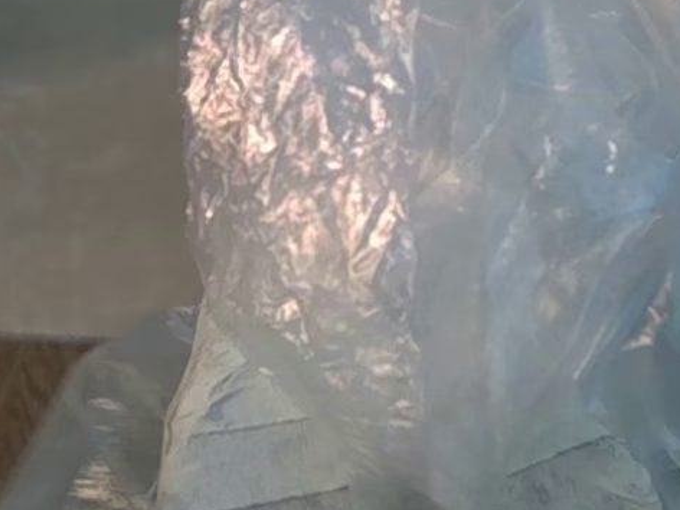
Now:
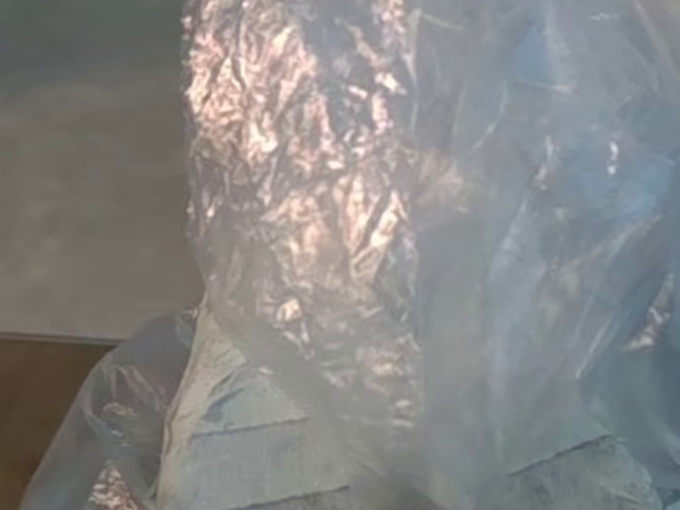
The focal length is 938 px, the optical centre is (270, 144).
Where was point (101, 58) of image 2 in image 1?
[41, 55]
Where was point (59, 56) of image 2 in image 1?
[0, 53]
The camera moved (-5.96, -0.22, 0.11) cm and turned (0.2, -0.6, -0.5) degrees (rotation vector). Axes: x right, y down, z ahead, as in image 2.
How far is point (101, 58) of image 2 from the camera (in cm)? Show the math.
Same point in image 1: (41, 55)
Lens distortion: small
Corrected for the turn = (41, 55) rotated by (-0.2, 0.6, 0.5) degrees = (52, 57)
Shift in x = 52 − 101 = -49 px
Pixels from centre = 52 − 270 = -218 px
Depth = (focal length × move right − pixels from centre × move ahead) / shift = (938 × (-5.96) − (-218) × 0.11) / (-49) = (-5590.48 − (-23.98)) / (-49) = -5566.5 / (-49) = 113.6 cm
